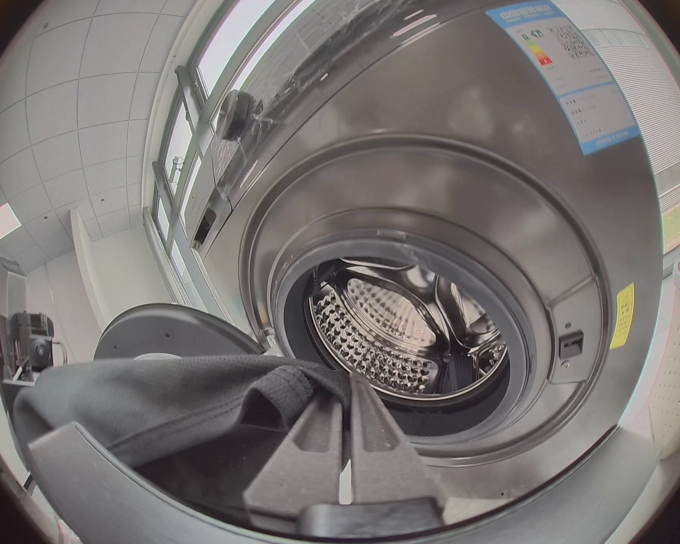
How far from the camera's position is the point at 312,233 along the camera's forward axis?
0.188m

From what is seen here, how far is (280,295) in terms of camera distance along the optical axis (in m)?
0.246

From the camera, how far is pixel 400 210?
0.450ft

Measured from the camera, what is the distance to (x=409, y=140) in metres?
0.108

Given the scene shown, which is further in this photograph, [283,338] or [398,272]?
[398,272]

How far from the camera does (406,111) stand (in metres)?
0.100

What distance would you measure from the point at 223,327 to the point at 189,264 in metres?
2.470

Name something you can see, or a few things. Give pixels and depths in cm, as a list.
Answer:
- drum (409, 345): 47.9 cm

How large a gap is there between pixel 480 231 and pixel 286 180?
16.5 cm

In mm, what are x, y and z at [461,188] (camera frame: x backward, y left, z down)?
(-107, -77, -53)

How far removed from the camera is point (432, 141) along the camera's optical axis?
0.102 metres

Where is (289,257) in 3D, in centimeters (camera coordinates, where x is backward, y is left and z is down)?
(-21.6, 5.6, -1.6)

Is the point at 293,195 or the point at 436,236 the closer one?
the point at 436,236

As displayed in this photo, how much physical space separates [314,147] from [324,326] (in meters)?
0.306

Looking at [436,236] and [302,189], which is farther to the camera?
[302,189]

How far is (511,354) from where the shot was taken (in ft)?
0.400

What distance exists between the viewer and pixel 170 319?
25.7cm

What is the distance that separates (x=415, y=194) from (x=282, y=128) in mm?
126
